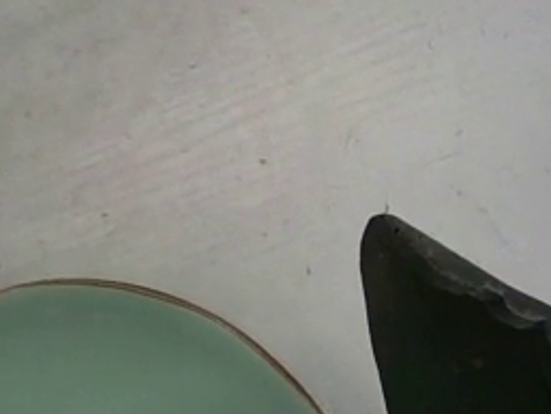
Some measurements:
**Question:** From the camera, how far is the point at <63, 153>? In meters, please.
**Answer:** 0.316

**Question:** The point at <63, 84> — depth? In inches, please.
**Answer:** 12.5

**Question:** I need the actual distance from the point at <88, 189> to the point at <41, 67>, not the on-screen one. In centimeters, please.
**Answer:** 5.2

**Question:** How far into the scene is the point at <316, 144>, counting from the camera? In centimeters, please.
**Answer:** 31.8

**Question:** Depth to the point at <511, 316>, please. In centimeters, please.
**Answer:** 10.3

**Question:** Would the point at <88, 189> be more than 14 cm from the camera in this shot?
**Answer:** yes

